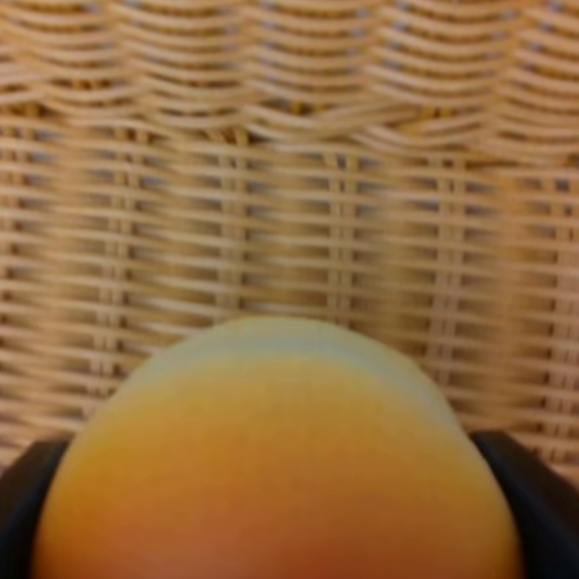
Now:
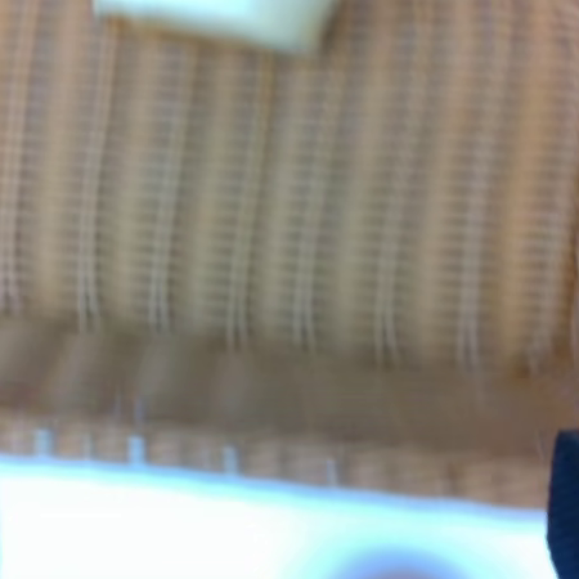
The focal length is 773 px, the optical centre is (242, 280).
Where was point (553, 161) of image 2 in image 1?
out of view
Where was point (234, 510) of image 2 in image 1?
out of view
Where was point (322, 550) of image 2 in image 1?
out of view
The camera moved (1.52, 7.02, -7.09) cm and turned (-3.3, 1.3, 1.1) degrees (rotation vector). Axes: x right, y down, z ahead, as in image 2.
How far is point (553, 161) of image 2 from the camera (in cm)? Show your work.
Match in image 1: out of view, so can't triangulate
Estimated depth ≈ 25.1 cm
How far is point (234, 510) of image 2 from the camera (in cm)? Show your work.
Match in image 1: out of view, so can't triangulate
Estimated depth ≈ 26.2 cm
